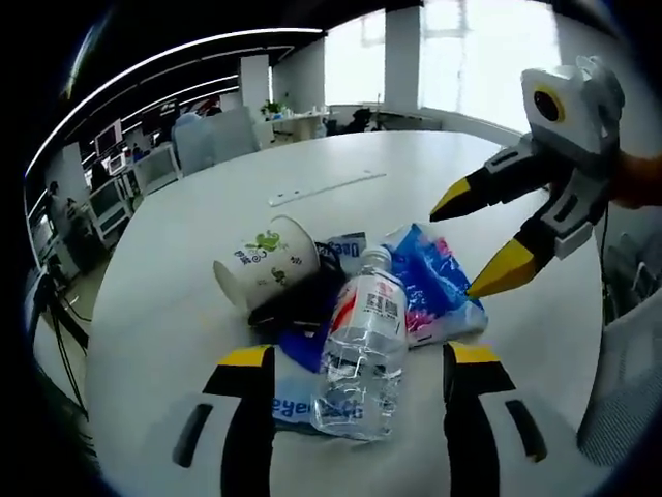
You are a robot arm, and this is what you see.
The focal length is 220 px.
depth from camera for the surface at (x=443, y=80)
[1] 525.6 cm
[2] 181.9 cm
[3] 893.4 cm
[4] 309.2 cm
2
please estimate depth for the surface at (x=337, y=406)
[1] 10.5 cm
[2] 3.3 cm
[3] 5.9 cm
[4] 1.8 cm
1
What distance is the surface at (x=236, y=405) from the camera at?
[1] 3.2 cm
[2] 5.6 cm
2
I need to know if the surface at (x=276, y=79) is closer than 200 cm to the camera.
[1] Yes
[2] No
2
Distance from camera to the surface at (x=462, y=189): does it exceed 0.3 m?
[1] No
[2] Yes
1
